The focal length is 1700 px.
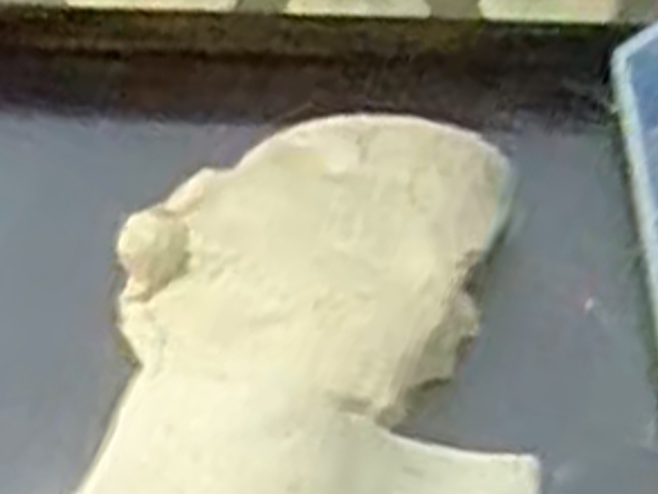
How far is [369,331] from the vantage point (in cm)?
91.7

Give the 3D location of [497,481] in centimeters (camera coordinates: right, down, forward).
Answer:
(8.4, 11.8, 85.3)

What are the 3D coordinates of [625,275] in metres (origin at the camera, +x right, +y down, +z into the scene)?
(0.176, 0.017, 1.004)

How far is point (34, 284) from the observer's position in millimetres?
1035

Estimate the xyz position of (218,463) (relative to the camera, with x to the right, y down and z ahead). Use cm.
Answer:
(-5.5, 10.9, 86.8)

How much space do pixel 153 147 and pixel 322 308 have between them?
251 millimetres

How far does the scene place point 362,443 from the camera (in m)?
0.875

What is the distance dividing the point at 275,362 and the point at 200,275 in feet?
0.323

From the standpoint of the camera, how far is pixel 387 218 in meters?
1.003

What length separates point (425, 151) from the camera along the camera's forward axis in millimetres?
1064

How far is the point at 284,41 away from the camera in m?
1.219

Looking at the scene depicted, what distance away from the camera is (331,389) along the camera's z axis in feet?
2.887

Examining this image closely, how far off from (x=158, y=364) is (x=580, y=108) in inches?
14.95

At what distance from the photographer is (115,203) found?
1073 mm

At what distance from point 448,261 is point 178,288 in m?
0.153

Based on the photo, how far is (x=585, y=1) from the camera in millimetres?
1293
